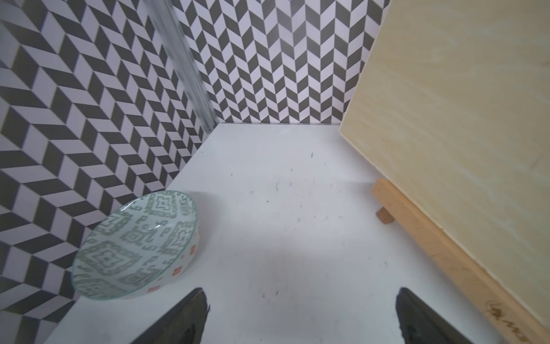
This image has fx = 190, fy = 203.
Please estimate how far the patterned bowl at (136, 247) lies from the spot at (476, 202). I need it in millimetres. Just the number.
366
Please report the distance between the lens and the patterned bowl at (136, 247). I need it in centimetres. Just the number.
24.6
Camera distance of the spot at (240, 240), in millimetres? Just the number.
253
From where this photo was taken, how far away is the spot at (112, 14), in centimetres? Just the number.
29.8
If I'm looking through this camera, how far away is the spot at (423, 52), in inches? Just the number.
7.1
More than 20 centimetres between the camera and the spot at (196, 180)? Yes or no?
yes
